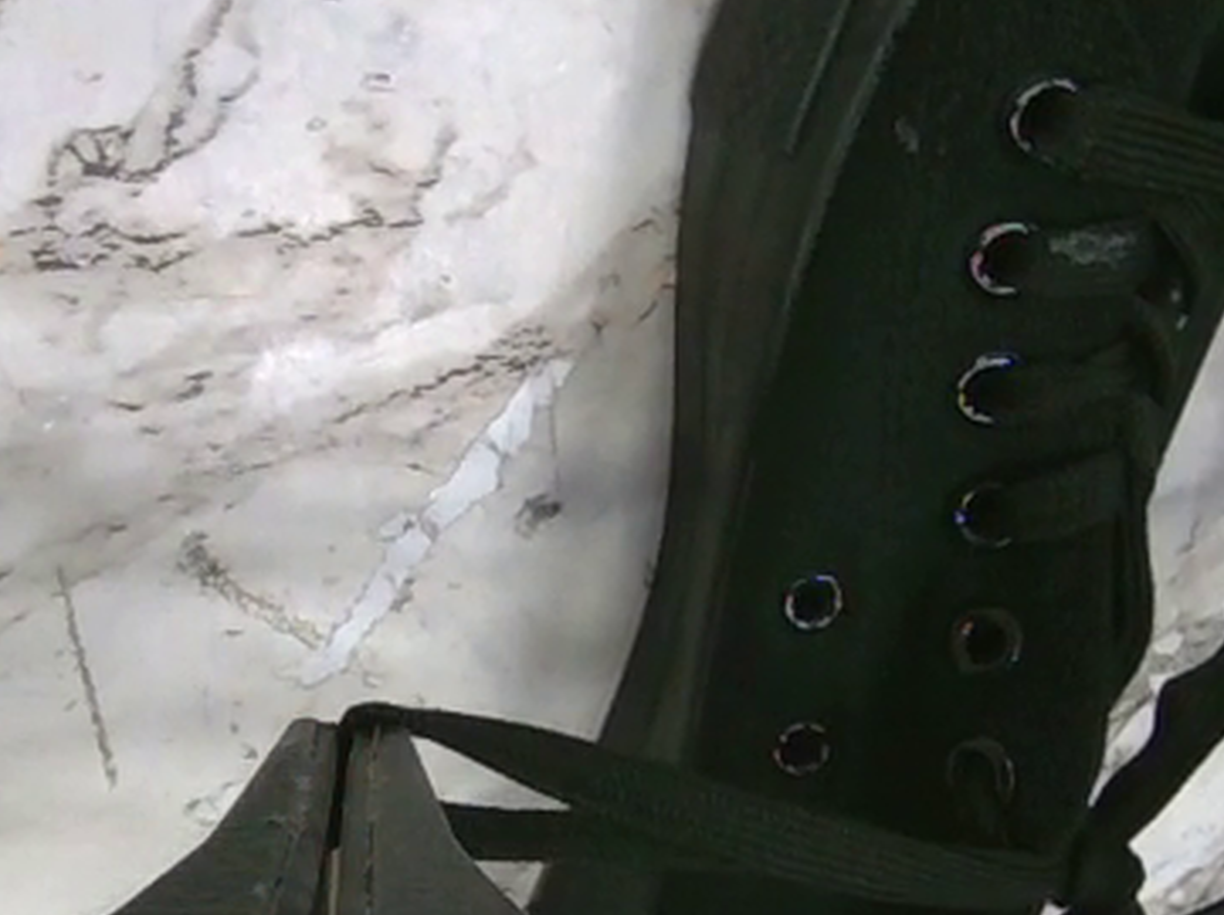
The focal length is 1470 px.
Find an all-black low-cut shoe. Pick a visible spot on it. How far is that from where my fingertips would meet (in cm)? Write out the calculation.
Where the fingertips would meet: at (346, 752), depth: about 14.9 cm
All-black low-cut shoe: at (1035, 22), depth: about 15.6 cm
Ahead = object depth - fingertip depth = 15.6 - 14.9 = 0.7 cm
Right of the fingertips: about 7.3 cm
Down from the fingertips: about -7.7 cm
Total distance = sqrt(ahead^2 + right^2 + down^2) = sqrt(0.7^2 + 7.3^2 + (-7.7)^2) = 10.6 cm
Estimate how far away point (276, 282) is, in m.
0.174
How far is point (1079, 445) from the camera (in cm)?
17.6
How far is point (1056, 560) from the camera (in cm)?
17.9
